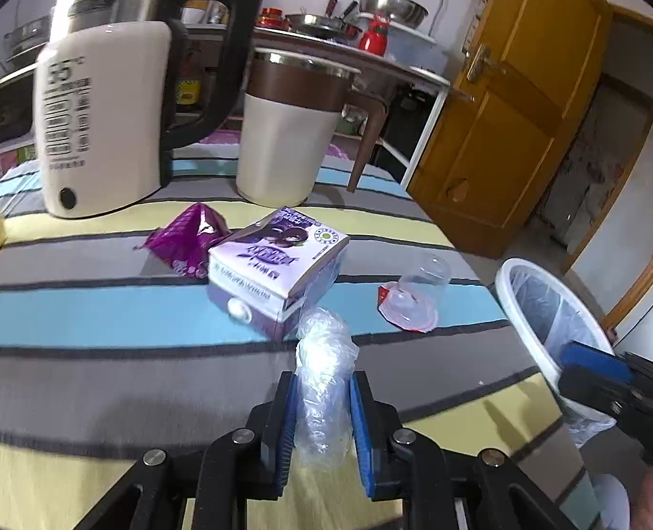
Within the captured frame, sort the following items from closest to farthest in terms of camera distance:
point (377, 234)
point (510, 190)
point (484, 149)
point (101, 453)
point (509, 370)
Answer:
1. point (101, 453)
2. point (509, 370)
3. point (377, 234)
4. point (484, 149)
5. point (510, 190)

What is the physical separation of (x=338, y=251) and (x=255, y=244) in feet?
0.16

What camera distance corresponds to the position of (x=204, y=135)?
0.744ft

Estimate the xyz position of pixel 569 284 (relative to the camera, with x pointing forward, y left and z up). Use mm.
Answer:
(1899, -2100, -81)

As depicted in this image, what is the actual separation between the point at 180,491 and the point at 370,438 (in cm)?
5.7

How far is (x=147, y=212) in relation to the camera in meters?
0.21

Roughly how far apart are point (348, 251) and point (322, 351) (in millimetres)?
128

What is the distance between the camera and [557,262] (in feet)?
7.12

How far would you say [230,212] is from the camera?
237mm

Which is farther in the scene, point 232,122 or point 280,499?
point 232,122

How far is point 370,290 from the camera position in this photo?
8.12 inches

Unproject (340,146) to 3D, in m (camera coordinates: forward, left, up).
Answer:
(1.270, -0.065, 0.545)

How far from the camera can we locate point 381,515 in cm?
9.1

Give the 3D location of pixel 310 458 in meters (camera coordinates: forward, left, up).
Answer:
(0.101, 0.007, -0.078)

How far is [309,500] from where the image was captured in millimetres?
92

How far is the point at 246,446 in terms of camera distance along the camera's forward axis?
6.7 centimetres

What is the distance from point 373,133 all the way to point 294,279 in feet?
0.53

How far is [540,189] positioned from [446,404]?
165.5cm

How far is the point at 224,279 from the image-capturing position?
14.2 cm

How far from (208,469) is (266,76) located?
9.23 inches

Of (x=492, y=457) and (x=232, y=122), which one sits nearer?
(x=492, y=457)

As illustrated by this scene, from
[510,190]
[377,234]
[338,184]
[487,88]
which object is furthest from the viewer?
[510,190]

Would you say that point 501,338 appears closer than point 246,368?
No
